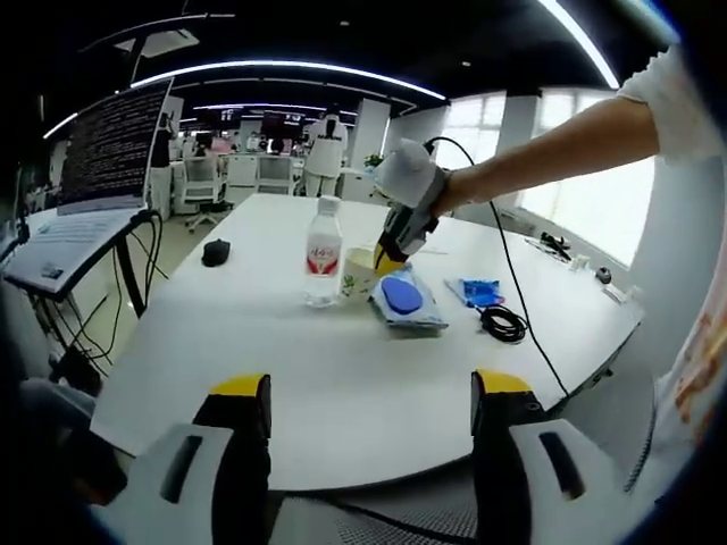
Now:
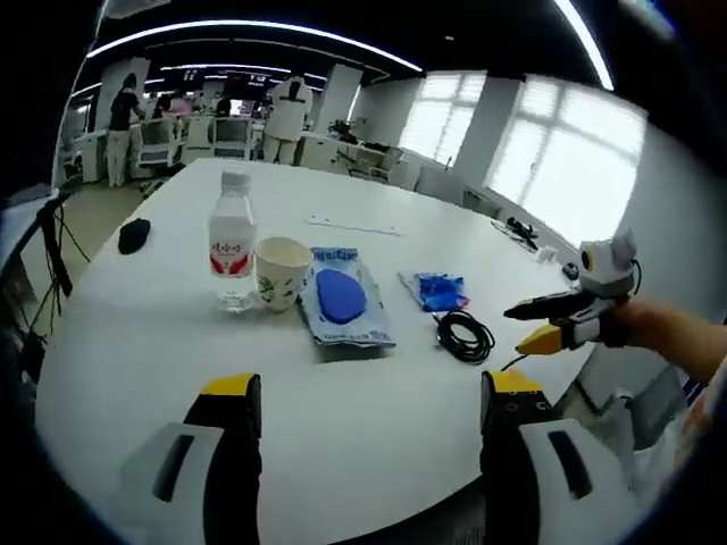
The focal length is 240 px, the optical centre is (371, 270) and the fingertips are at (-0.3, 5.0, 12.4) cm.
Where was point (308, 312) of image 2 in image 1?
[380, 305]
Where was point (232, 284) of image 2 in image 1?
[319, 285]
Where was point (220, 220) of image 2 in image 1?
[317, 233]
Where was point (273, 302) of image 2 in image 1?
[351, 297]
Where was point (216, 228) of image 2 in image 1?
[313, 239]
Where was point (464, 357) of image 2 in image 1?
[503, 338]
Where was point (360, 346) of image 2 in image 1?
[422, 326]
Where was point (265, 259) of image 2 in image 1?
[352, 261]
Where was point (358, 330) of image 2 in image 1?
[419, 317]
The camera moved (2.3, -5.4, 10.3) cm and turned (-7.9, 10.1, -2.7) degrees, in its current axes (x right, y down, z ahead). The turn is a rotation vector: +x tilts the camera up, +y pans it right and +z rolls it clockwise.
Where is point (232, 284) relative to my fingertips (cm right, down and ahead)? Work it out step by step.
Same point in image 1: (319, 285)
Lens distortion: too large to triangulate
Depth ≈ 24.2 cm
Right of the camera ≈ -15.9 cm
Down from the camera ≈ 1.6 cm
Offset = (right, down, depth) - fingertips = (-15.9, 1.6, 24.2) - (-0.3, 5.0, 12.4) = (-15.6, -3.4, 11.8) cm
Between the fingers? no
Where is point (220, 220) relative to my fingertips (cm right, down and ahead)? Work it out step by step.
Same point in image 1: (317, 233)
Lens distortion: too large to triangulate
Depth ≈ 20.0 cm
Right of the camera ≈ -14.9 cm
Down from the camera ≈ -4.9 cm
Offset = (right, down, depth) - fingertips = (-14.9, -4.9, 20.0) - (-0.3, 5.0, 12.4) = (-14.6, -9.9, 7.6) cm
Between the fingers? no
